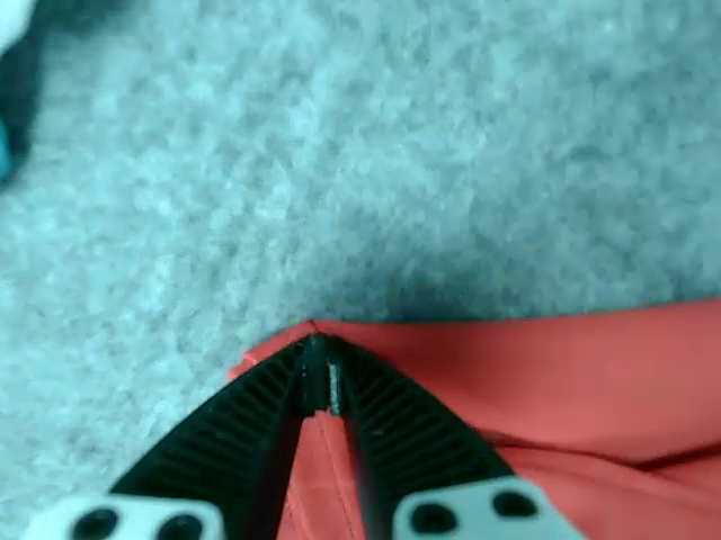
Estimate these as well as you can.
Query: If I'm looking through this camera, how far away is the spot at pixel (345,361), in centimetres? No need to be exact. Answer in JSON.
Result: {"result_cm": 11}
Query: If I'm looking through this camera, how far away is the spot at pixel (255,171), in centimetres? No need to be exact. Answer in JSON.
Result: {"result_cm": 10}
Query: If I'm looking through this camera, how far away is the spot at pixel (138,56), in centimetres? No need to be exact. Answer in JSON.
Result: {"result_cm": 9}
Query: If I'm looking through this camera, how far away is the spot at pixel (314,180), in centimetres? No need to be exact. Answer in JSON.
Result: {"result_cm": 10}
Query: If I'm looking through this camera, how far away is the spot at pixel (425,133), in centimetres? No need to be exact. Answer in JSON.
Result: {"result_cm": 10}
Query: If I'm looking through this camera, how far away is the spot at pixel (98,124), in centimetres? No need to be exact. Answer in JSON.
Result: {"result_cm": 10}
